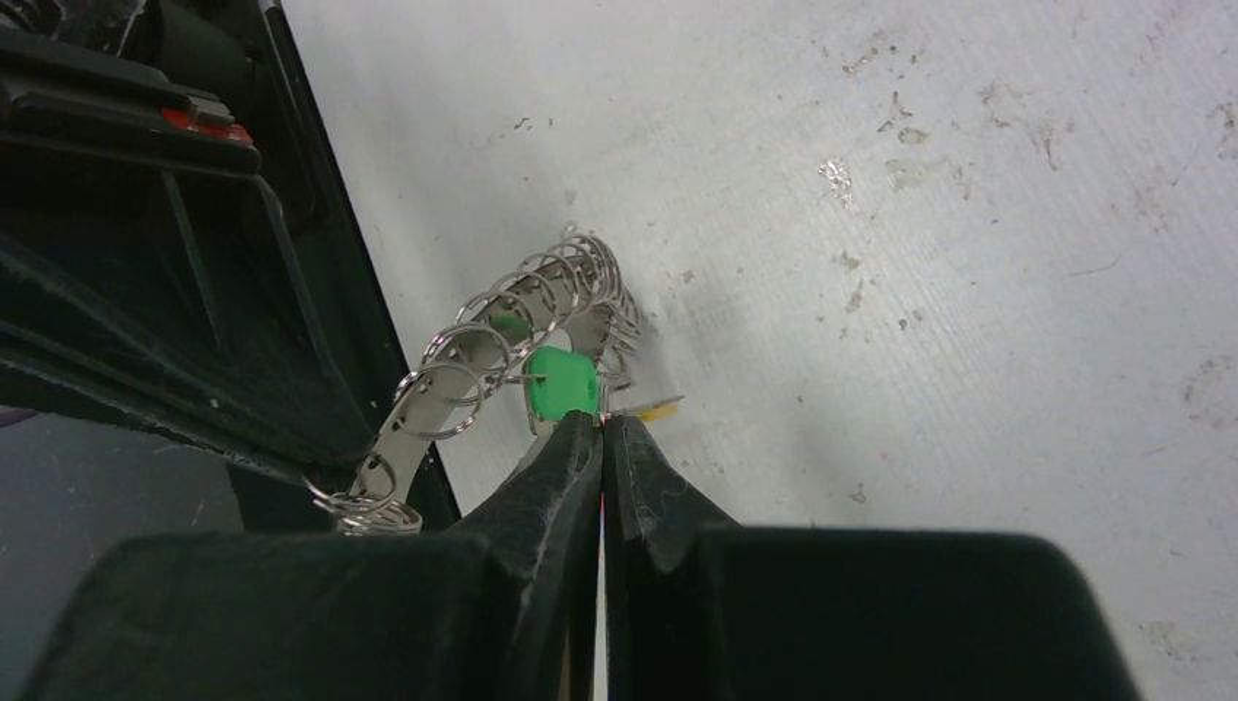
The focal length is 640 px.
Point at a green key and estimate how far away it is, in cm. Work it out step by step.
Location: (565, 386)
Edge pixels: (527, 385), (595, 380)
Size in the image = √((595 - 527)² + (385 - 380)²) = 68 px
Real size ≈ 1.8 cm
Depth = focal length × real size / size in the image = 640 × 1.8 / 68 = 16.9 cm
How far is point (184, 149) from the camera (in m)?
0.148
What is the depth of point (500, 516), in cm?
8.5
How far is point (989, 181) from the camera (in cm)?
24.6
